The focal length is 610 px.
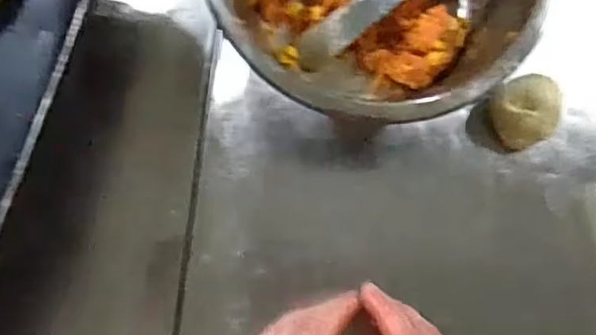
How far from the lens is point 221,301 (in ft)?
1.351

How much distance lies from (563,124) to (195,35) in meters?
0.269

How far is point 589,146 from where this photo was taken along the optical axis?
1.400 feet

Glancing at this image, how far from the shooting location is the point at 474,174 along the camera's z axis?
0.432 m

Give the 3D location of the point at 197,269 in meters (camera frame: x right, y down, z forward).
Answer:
(-0.068, 0.071, 0.417)

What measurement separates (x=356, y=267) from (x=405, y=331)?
0.079 meters

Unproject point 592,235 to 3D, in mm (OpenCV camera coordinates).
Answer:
(210, 49, 420)

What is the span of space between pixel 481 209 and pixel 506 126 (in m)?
0.062

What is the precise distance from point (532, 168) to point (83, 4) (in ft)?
1.025

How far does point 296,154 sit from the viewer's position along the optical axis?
424 mm

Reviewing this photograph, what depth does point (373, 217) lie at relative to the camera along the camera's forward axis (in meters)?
0.430

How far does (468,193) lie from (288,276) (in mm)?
142

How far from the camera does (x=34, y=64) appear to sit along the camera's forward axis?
0.398 meters

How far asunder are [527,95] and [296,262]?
0.194m

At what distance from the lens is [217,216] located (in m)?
0.421

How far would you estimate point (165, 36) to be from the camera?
44.2 centimetres

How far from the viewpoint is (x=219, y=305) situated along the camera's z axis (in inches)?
16.19

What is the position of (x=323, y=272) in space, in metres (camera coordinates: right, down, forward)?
(0.020, 0.075, 0.423)
